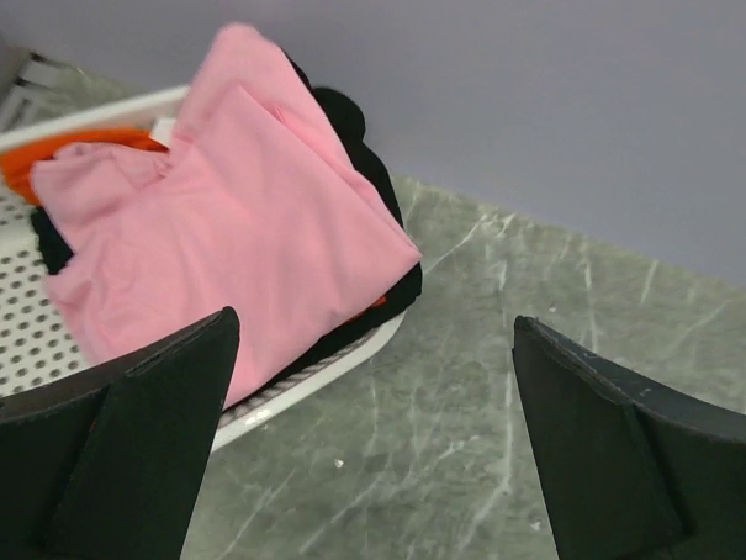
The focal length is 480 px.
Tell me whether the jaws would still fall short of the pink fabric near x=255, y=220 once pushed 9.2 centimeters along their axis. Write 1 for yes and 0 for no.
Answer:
1
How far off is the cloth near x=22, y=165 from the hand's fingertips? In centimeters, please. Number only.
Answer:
30.2
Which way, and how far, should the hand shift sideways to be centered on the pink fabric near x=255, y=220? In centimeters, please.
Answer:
9.3 left
